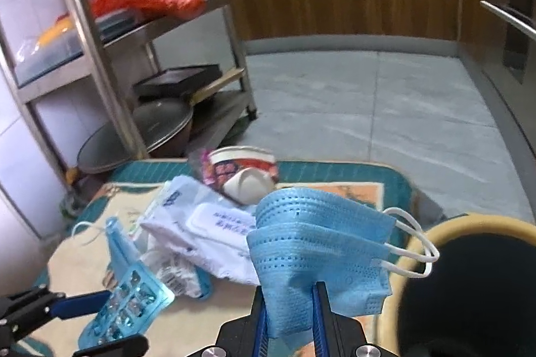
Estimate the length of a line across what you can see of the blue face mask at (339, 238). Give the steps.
True size: about 5.8 cm
Edge pixels: (329, 193), (358, 315)
Size in pixels = sqrt((358 - 329)^2 + (315 - 193)^2) = 125 px
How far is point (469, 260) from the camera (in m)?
0.318
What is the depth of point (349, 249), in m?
0.139
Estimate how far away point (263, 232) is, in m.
0.127
